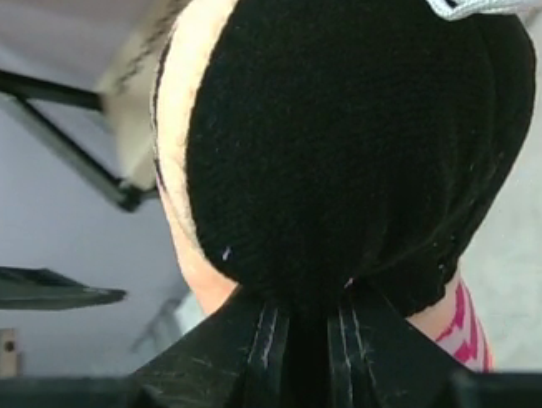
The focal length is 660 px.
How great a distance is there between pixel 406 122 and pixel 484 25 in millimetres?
23

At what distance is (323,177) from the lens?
105mm

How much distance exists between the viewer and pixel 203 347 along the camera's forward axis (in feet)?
0.297

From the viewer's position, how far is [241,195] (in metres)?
0.106

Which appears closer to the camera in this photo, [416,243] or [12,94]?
[416,243]

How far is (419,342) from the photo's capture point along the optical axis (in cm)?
9.0

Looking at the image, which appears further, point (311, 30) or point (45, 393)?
point (311, 30)

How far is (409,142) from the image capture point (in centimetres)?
10.6

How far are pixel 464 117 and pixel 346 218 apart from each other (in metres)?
0.026

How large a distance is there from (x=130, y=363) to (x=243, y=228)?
82.1 cm

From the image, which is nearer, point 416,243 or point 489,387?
point 489,387

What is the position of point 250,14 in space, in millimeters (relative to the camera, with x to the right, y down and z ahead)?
(-3, -32, 108)

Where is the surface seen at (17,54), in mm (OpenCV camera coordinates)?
(-259, -154, 681)

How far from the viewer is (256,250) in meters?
0.108

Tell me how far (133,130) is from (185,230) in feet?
1.518

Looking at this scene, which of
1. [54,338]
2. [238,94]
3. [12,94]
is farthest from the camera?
[54,338]

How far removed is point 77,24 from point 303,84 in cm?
64.1

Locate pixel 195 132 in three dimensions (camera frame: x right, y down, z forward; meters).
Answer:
(-0.012, -0.012, 0.106)

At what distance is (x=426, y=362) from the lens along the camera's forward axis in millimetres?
83

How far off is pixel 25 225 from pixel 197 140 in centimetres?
70.9

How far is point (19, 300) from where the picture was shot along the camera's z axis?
12.04 inches

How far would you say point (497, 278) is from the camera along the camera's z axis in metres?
0.490

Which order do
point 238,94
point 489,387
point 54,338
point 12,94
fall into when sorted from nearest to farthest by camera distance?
point 489,387 < point 238,94 < point 12,94 < point 54,338
